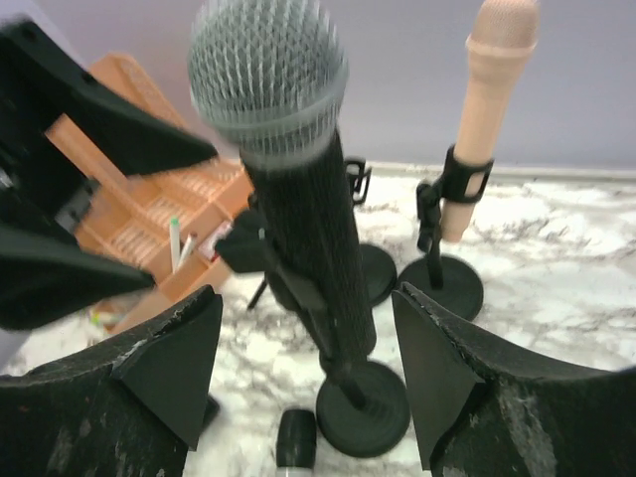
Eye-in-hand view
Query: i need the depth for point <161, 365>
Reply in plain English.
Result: Approximately 0.093 m.
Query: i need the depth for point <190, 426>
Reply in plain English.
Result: Approximately 0.112 m.
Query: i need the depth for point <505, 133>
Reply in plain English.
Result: Approximately 0.587 m.
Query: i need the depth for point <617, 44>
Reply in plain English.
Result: Approximately 0.447 m.
